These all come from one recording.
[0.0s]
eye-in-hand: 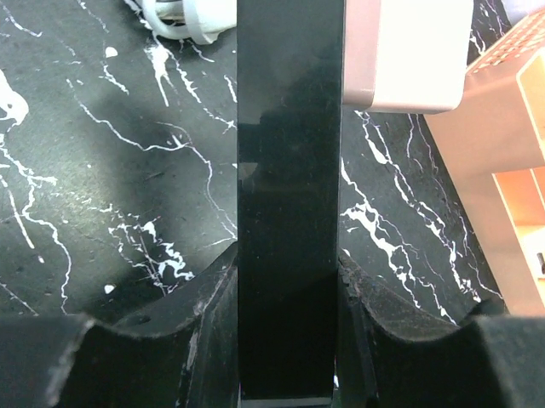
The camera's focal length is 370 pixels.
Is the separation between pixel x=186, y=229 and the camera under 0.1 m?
no
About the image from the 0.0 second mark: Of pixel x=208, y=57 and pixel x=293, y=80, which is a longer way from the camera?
pixel x=208, y=57
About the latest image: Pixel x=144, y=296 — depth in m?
approximately 0.201 m
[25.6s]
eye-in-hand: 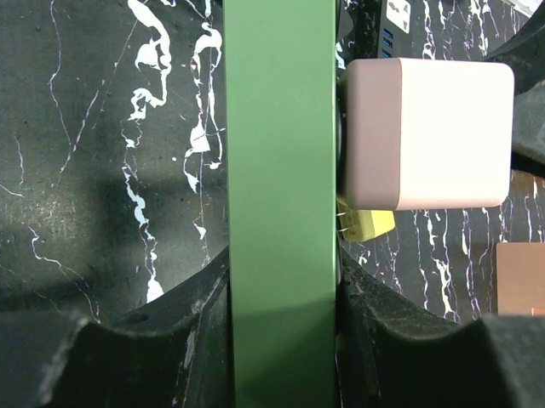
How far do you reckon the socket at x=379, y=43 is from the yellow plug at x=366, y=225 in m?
approximately 0.166 m
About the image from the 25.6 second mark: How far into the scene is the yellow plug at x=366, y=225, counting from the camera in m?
approximately 0.303 m
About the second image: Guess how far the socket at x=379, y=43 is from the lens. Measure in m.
approximately 0.326 m
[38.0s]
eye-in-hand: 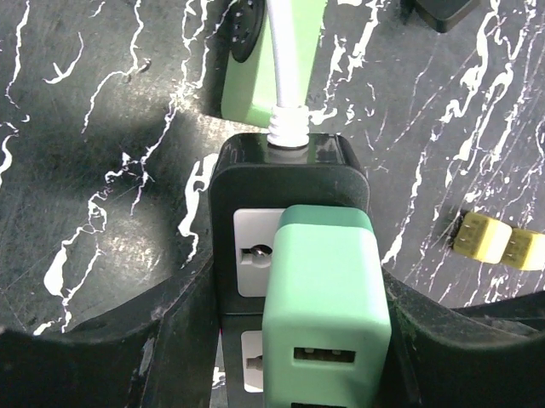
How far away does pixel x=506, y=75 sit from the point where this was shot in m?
approximately 0.315 m
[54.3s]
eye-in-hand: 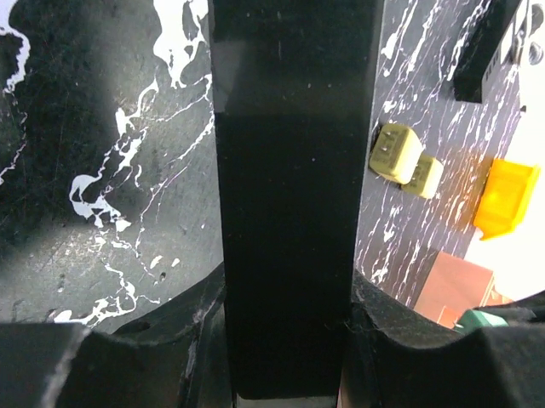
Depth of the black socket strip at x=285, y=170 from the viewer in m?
approximately 0.080 m
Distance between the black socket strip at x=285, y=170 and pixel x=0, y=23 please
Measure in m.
approximately 0.098 m
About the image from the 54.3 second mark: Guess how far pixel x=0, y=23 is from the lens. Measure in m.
approximately 0.110 m
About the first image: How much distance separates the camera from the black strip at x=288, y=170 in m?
approximately 0.107 m
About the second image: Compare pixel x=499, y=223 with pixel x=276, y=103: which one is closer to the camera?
pixel x=276, y=103
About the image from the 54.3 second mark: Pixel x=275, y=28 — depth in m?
approximately 0.070 m
